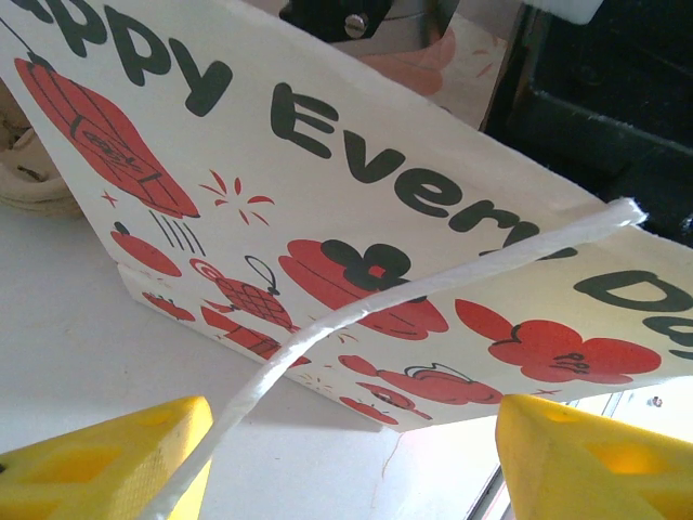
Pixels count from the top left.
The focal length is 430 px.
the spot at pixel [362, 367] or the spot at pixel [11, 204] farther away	The spot at pixel [11, 204].
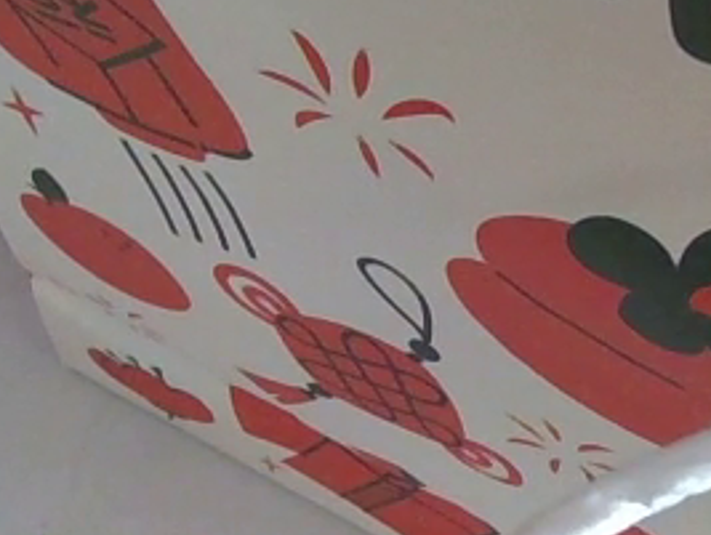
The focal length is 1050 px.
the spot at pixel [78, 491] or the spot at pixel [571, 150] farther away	The spot at pixel [78, 491].
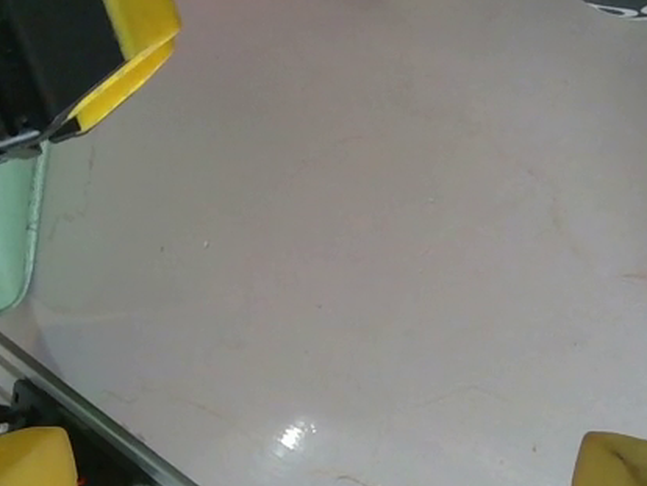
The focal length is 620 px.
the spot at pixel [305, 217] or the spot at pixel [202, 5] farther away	The spot at pixel [202, 5].
